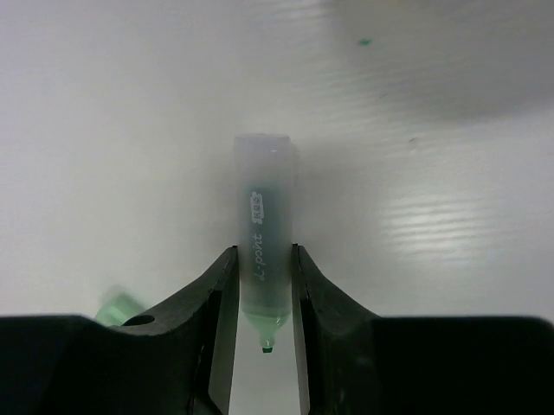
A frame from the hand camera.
Query: Looking at this photo, what's the depth of the surface at (214, 288) (cm)? Round it.
Result: approximately 10 cm
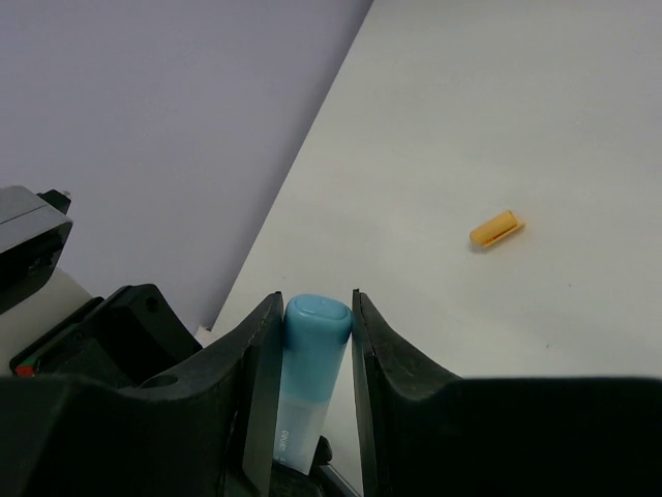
Query: Looking at this photo, what's the depth of the surface at (391, 287) (cm)? Round it.
Result: approximately 41 cm
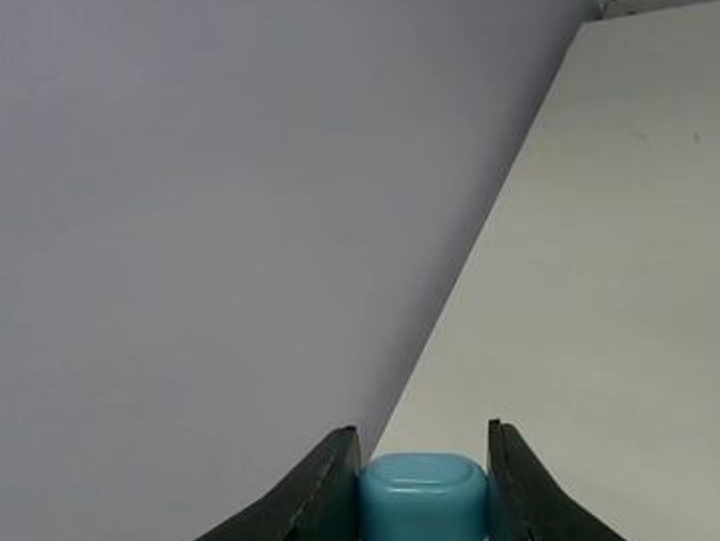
Query: Looking at this photo, what's the depth of the surface at (78, 84) (cm)? Round it.
Result: approximately 53 cm
